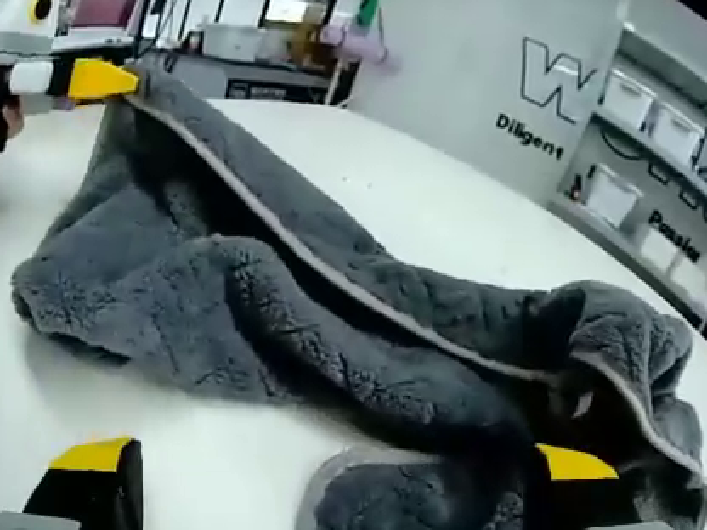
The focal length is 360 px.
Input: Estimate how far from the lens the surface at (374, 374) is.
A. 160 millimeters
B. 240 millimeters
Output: A
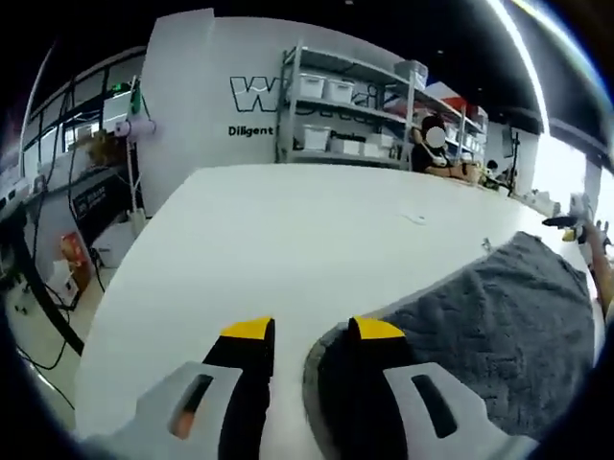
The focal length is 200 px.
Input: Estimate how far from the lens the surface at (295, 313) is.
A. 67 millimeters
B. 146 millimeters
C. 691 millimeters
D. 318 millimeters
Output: B
